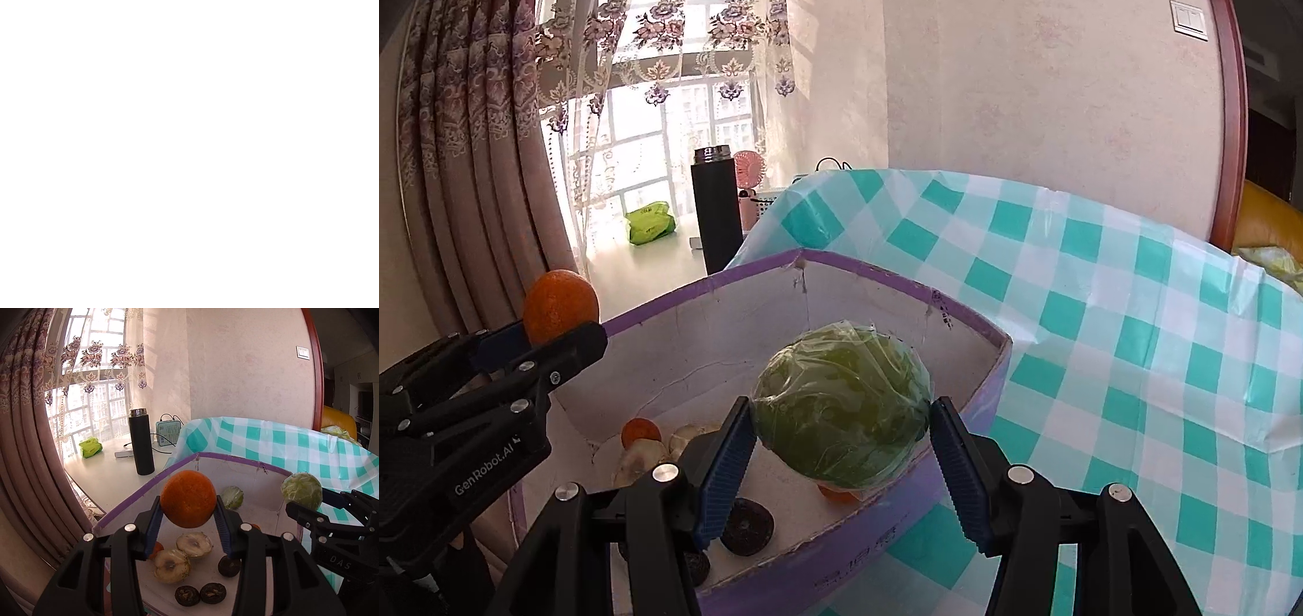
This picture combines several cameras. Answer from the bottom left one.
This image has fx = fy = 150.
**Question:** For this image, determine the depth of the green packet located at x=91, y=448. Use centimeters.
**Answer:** 66.7 centimetres

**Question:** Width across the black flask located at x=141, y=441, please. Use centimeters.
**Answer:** 6.3 centimetres

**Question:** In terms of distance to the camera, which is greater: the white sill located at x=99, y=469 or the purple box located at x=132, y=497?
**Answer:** the white sill

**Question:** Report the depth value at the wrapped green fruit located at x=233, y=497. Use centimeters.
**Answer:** 31.7 centimetres

